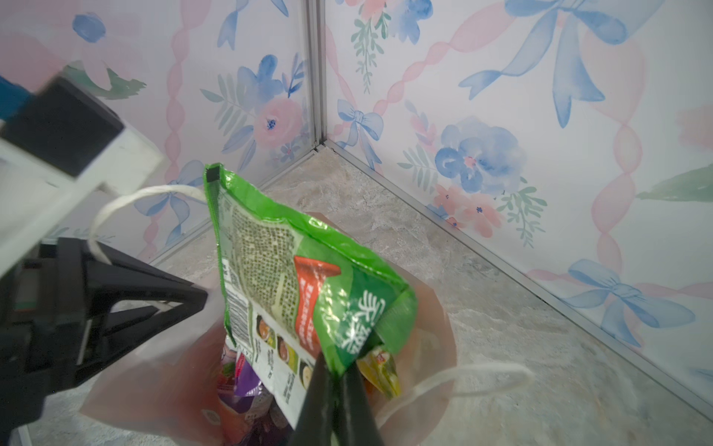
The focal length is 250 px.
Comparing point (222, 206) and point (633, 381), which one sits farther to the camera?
point (633, 381)

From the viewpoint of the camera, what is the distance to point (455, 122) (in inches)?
17.49

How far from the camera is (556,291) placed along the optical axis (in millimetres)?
483

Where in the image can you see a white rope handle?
(127, 201)

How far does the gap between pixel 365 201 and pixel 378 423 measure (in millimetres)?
533

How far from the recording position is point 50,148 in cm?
10.2

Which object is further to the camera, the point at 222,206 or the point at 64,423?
the point at 64,423

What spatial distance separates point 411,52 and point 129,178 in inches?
18.29

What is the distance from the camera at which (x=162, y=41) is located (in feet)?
1.199

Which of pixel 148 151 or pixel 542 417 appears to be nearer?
pixel 148 151

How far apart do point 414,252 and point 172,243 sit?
1.747 feet

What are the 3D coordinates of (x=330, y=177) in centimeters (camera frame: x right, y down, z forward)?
(-1.8, -10.6, 62.2)

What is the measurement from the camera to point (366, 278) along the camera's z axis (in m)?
0.086

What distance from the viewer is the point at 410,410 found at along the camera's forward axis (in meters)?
0.314

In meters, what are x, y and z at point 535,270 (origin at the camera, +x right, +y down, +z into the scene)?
(0.390, 0.086, 0.490)

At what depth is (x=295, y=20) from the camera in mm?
503

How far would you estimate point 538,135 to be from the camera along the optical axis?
370mm

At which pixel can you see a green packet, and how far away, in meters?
(293, 270), 0.100 meters

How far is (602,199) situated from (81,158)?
1.810 ft
